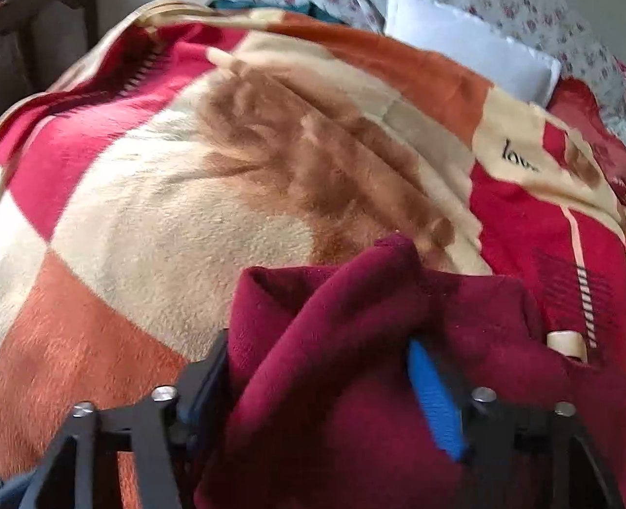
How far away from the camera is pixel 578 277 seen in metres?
0.190

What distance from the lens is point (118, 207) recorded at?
0.127 m

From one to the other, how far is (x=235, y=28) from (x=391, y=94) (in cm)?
17.9

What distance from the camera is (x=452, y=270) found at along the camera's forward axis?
0.536 ft

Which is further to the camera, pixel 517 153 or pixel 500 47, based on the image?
pixel 500 47

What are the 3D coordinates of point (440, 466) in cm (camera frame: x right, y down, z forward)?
(4.2, 7.1, 7.5)

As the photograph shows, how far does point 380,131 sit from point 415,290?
0.453 ft

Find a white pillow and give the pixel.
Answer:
(469, 46)

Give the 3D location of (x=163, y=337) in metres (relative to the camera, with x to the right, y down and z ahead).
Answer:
(-0.065, 0.036, 0.116)

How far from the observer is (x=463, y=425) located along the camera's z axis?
0.061 meters

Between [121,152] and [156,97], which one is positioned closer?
[121,152]

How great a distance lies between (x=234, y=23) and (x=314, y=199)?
0.247 meters

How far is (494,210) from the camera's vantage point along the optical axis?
22.2 centimetres

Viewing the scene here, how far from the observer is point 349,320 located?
88 mm

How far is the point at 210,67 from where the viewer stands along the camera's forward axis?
0.647 feet

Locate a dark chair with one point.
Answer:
(10, 50)

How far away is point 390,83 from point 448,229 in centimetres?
15.9

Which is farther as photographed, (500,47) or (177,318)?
(500,47)

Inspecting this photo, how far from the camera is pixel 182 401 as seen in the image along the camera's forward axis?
2.73 inches
